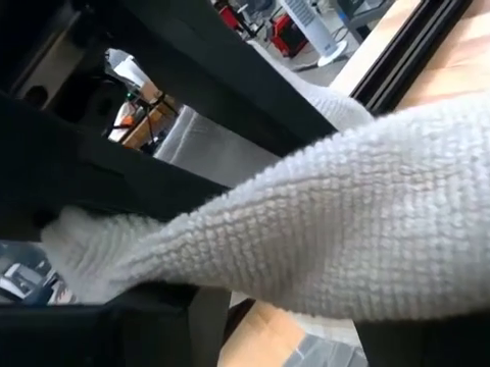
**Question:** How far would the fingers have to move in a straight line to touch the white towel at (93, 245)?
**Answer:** Around 6.1 centimetres to the white towel at (93, 245).

